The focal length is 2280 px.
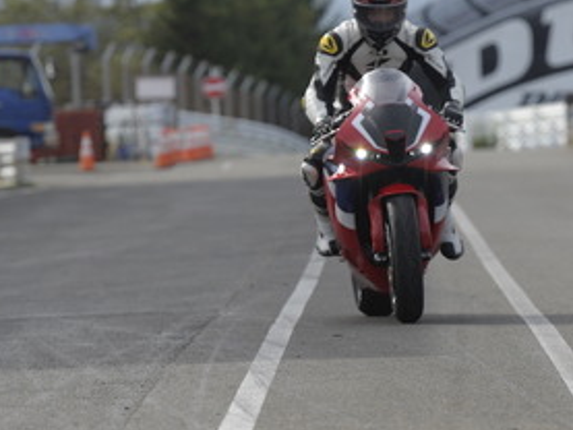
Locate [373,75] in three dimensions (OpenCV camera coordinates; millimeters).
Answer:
(463, -745, 12139)

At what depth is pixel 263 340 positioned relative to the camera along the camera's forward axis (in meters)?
11.3

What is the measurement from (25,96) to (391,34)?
154 feet

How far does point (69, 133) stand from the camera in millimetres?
60288

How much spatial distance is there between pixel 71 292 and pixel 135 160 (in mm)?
45938

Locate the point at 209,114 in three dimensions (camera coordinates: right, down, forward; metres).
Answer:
(-2.42, -3.17, 72.22)

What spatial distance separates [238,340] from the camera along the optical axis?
11.3 m

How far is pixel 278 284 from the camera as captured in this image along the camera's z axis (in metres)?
15.1

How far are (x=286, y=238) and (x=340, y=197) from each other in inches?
328

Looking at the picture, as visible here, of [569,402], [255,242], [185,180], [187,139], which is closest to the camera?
[569,402]

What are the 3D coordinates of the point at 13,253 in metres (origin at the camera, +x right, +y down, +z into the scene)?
(-2.38, 0.33, 20.03)

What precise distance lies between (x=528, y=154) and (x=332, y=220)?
39124 millimetres

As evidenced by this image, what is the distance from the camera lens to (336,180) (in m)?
12.2

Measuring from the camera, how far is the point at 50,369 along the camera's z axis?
10378 mm

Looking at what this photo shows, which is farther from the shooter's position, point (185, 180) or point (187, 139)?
point (187, 139)

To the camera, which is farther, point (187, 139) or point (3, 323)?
point (187, 139)

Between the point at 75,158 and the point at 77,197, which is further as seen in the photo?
the point at 75,158

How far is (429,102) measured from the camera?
12880 millimetres

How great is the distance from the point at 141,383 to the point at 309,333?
82.5 inches

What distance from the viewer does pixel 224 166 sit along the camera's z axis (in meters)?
50.6

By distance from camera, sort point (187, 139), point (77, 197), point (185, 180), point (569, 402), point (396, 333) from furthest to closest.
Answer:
point (187, 139) → point (185, 180) → point (77, 197) → point (396, 333) → point (569, 402)

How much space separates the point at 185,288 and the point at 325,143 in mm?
2801

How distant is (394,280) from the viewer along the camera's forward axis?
38.9 ft
